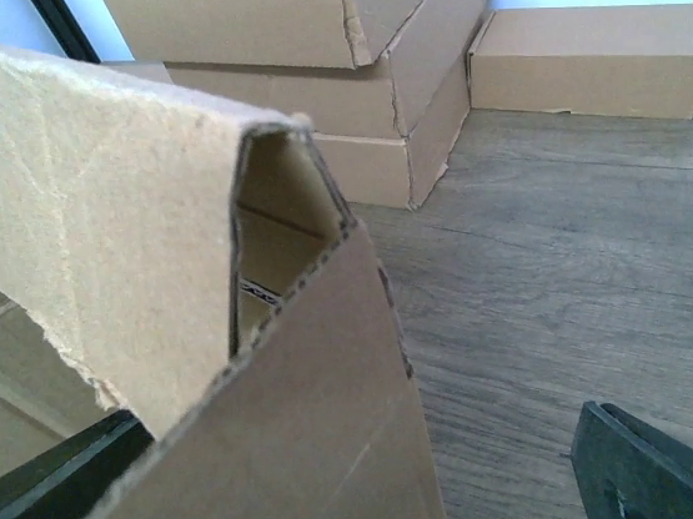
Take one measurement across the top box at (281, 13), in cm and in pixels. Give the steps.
Actual span ≈ 20.1 cm
Opposite edges: (111, 13), (410, 13)
Span in the image = 410 - 111 = 299 px
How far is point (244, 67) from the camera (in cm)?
33.0
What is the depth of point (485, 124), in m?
0.434
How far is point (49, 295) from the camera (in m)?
0.086
